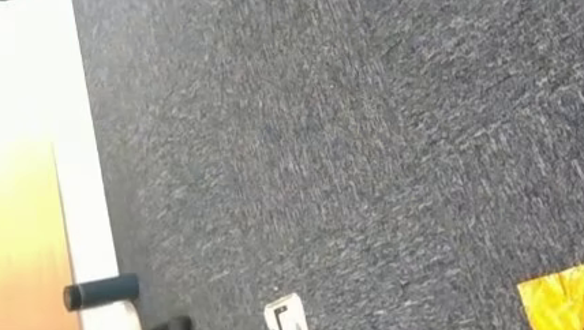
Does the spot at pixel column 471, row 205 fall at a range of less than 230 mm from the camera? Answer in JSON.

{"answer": false}

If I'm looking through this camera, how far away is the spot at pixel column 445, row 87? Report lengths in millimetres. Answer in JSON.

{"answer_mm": 515}

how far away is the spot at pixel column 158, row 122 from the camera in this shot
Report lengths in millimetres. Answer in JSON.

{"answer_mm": 865}

